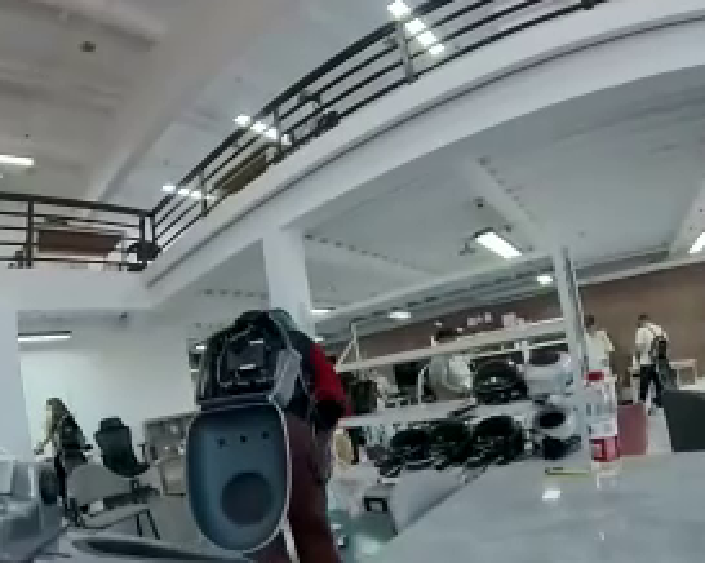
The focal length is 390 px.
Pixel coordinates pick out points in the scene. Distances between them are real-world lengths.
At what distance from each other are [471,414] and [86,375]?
15.331 feet

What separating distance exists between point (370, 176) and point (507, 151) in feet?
3.658

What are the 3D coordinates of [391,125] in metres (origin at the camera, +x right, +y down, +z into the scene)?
(0.227, -1.018, 2.579)

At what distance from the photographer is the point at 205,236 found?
373.2 centimetres

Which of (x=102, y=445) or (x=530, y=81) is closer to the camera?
(x=530, y=81)

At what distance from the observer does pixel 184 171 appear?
4435 millimetres

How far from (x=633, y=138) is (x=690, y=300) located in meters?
2.581

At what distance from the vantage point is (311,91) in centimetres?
347.9

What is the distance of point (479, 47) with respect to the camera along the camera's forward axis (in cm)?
253.3

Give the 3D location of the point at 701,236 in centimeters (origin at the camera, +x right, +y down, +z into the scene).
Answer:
(413.0, -83.5, 375.1)

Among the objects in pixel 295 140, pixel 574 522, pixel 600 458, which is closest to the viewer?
pixel 574 522

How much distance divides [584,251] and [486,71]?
2963 millimetres

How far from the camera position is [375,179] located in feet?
8.827

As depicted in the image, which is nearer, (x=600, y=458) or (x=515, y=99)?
(x=600, y=458)

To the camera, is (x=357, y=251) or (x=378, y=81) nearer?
(x=378, y=81)

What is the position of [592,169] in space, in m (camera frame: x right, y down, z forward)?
(2.025, -1.092, 3.104)

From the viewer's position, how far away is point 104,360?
4620 mm

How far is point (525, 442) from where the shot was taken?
2.105m

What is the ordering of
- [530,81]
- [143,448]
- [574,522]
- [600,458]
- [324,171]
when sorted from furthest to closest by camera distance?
1. [143,448]
2. [324,171]
3. [530,81]
4. [600,458]
5. [574,522]

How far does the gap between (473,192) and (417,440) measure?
2.286 metres

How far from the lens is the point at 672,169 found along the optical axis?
9.821 feet

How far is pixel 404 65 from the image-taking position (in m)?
2.879

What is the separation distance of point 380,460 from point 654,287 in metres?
4.060
